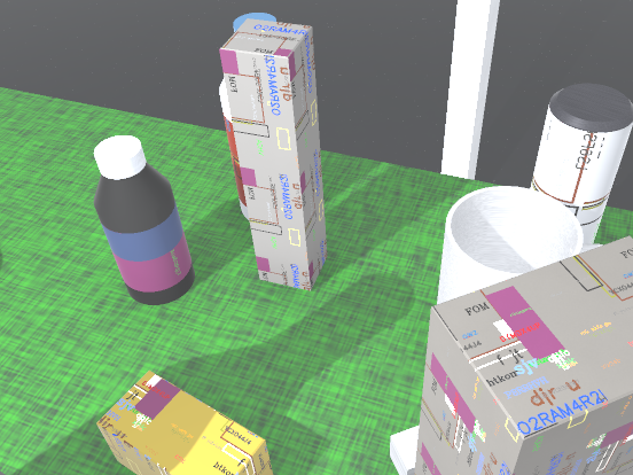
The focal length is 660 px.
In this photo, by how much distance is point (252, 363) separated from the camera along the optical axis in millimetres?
454

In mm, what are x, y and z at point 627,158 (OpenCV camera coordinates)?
(873, -220, 1846)

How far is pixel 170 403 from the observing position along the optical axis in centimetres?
38.1

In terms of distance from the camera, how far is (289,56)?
14.49 inches

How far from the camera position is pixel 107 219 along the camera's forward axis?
44.3 cm

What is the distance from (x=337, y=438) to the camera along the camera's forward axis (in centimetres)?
40.8

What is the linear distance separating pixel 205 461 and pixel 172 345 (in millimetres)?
131

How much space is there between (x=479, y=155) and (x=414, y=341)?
1.522 m

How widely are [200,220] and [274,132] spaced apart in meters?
0.181

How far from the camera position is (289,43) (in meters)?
0.378

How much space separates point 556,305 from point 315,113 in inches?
8.65

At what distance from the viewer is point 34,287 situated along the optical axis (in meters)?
0.519

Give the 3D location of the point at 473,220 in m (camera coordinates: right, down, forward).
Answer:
(0.102, -0.011, 0.429)

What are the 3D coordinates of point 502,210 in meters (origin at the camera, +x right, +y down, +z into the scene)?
(0.121, -0.017, 0.427)

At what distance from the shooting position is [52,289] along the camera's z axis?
0.516 m

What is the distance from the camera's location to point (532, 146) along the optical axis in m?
1.913
